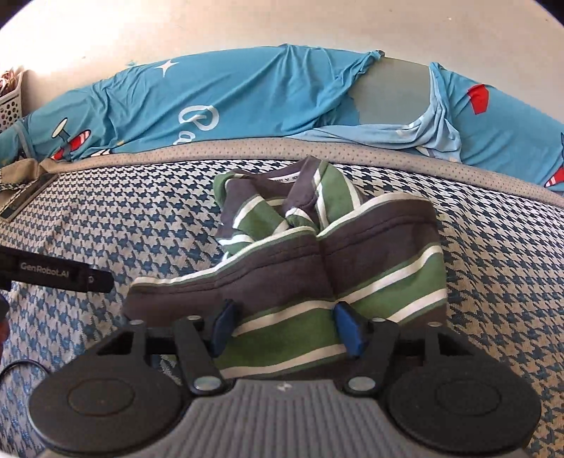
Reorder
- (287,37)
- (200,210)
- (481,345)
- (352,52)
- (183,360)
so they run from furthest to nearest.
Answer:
(287,37)
(352,52)
(200,210)
(481,345)
(183,360)

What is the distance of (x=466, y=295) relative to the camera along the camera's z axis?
0.19 meters

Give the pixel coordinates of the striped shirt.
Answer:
[317,268]

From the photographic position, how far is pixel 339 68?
0.32 meters

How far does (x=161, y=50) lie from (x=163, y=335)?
0.56m

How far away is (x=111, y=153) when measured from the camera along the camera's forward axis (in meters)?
0.39

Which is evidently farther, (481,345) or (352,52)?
(352,52)

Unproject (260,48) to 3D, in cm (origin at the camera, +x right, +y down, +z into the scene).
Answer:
(-3.8, -31.5, 33.3)

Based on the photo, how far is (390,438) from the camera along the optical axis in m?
0.04

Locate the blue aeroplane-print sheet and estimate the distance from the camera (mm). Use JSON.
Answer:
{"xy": [247, 102], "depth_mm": 359}

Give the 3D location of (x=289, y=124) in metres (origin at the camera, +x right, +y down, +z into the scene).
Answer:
(0.007, -0.180, 0.363)

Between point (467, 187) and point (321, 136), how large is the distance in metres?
0.24

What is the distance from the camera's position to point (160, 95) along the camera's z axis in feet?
1.19

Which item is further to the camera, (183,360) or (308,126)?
(308,126)

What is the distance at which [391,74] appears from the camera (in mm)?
313

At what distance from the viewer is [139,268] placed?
23.0cm

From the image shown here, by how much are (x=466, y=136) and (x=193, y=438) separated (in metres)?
0.48

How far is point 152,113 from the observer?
0.38 meters

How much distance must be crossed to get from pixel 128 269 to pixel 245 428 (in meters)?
0.24

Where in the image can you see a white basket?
(11, 102)
